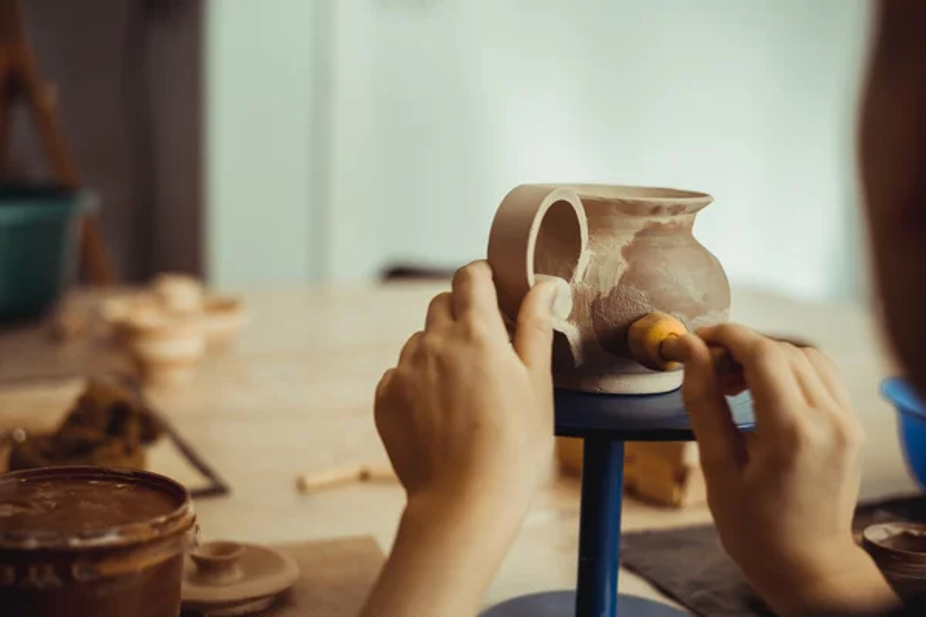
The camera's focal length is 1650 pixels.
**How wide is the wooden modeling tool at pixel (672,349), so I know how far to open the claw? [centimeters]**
2.6 cm.

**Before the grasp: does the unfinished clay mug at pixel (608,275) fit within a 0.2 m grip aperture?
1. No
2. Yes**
2

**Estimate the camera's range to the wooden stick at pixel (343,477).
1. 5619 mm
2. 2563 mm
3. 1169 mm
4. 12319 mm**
3

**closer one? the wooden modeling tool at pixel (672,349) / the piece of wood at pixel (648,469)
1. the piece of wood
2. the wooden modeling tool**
2

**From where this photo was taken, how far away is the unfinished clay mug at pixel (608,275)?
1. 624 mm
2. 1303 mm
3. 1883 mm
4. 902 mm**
4

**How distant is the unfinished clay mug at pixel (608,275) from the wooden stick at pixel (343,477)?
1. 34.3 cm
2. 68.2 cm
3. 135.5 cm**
1

